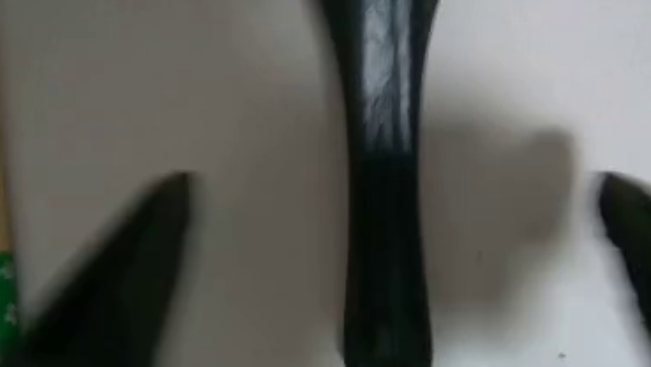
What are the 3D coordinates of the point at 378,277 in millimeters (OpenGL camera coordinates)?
(13, -23, -137)

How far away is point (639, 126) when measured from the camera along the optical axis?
0.481 feet

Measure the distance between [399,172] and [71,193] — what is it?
85 mm

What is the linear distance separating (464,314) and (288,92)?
75 millimetres

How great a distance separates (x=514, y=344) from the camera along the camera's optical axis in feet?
0.500

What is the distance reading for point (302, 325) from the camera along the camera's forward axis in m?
0.152

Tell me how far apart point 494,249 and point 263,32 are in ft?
0.270

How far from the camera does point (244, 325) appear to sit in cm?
15.3

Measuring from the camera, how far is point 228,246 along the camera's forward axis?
0.501 feet

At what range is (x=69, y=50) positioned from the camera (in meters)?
0.153

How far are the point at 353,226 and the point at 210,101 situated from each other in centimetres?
5.1

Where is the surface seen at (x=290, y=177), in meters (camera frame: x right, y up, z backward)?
(-0.009, 0.002, -0.152)

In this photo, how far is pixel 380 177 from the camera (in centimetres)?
13.4

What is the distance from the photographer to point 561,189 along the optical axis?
0.483ft

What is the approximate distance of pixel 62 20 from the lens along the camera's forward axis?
0.152 meters

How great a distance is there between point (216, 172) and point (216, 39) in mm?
34

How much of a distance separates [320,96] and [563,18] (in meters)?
0.066

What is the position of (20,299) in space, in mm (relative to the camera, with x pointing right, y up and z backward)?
(-77, -29, -149)
